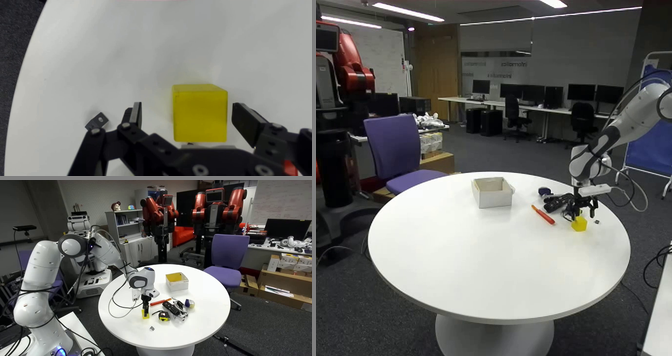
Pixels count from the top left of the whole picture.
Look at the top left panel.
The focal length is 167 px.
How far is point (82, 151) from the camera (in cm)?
8.9
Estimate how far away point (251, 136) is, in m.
0.128
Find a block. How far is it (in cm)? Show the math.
Pixel: (200, 116)
Endpoints: (173, 113), (227, 112)
Size in pixels = √((227 − 173)² + (113 − 112)²) = 54 px
Physical size ≈ 5.0 cm
Depth = focal length × physical size / size in pixels = 167 × 5.0 / 54 = 15.5 cm
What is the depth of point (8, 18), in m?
0.955
